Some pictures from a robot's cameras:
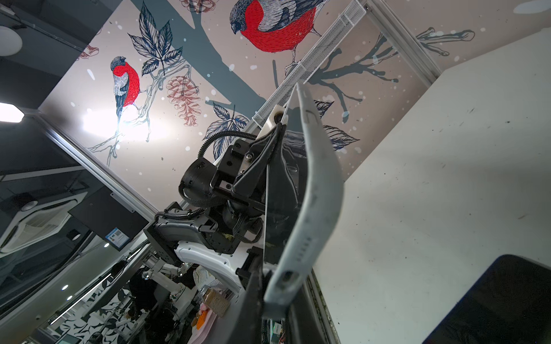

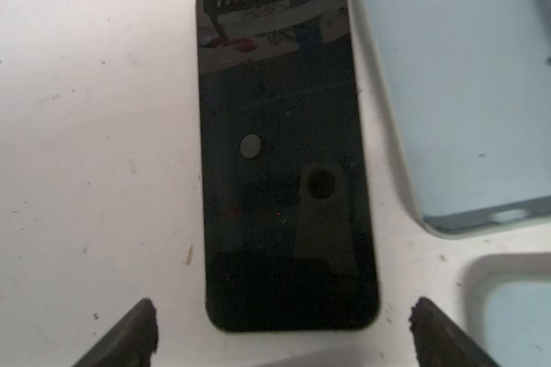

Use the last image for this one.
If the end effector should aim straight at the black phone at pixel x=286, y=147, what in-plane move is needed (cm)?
right 0.3, up 3.0
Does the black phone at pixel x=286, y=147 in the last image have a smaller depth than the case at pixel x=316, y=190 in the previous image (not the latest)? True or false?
False.
